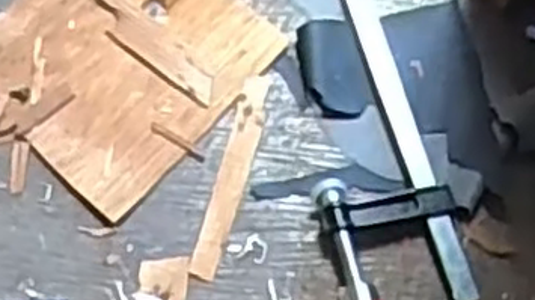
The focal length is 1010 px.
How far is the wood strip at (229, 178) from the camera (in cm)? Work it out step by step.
Endpoints: (263, 76), (201, 279)
Actual size ≈ 12.5 cm
Size in the image = sqrt((263 - 201)^2 + (279 - 76)^2) = 212 px
Distance = focal length * actual size / size in the image = 1010 * 12.5 / 212 = 59.6 cm
